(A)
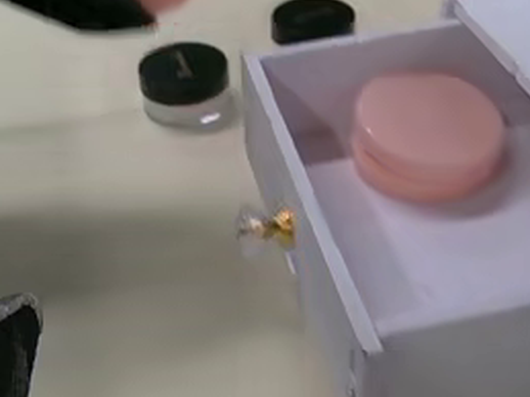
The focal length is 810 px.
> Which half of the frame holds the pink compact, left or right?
right
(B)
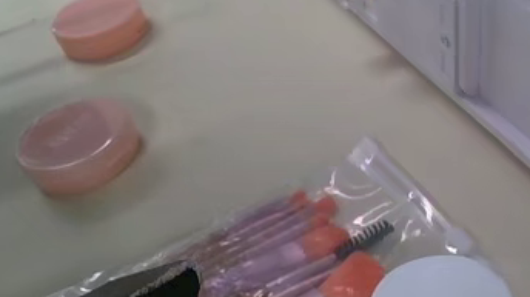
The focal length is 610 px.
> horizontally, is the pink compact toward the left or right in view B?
left
